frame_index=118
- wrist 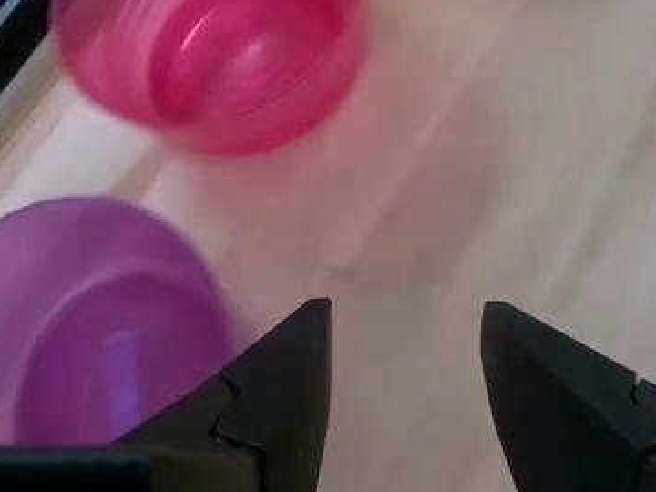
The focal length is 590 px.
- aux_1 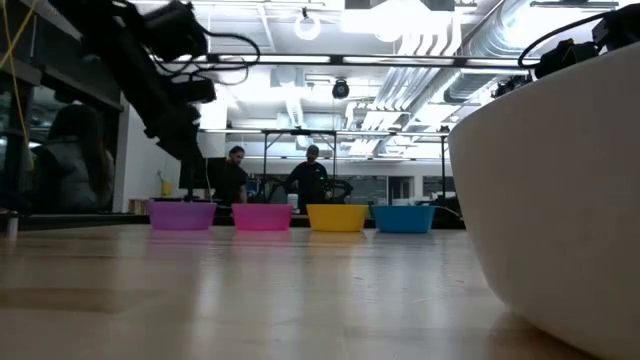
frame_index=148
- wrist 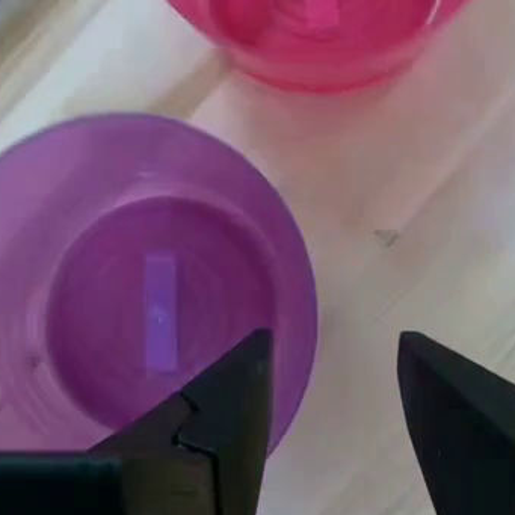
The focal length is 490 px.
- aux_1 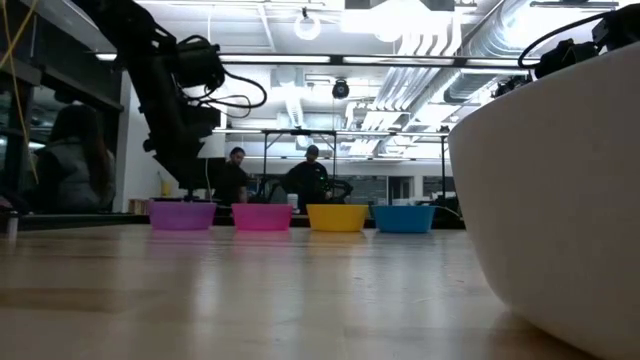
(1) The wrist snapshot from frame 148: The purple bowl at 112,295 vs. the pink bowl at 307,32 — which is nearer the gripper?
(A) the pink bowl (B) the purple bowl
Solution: B
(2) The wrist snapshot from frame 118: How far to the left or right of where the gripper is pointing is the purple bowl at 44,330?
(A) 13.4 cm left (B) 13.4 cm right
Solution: A
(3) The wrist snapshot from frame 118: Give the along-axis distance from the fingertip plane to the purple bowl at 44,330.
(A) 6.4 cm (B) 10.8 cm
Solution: B
